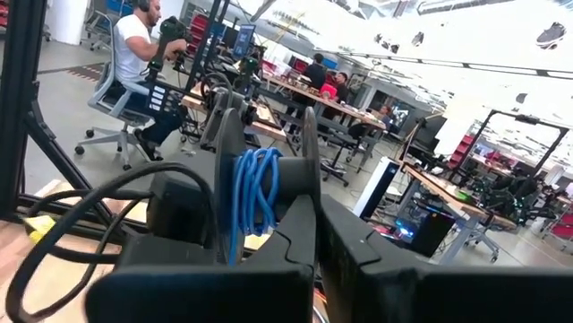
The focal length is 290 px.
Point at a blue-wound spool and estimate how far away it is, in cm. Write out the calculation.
Position in the image: (253, 161)
Endpoints: (232, 204), (272, 207)
Size in the image = sqrt((272 - 232)^2 + (207 - 204)^2) = 40 px
Physical size ≈ 1.7 cm
Distance = focal length * physical size / size in the image = 290 * 1.7 / 40 = 12.3 cm
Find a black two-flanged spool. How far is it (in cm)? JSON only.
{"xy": [299, 169], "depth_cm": 12.1}
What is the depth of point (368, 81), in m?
5.387
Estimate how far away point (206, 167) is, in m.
0.263
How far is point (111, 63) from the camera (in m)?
2.162
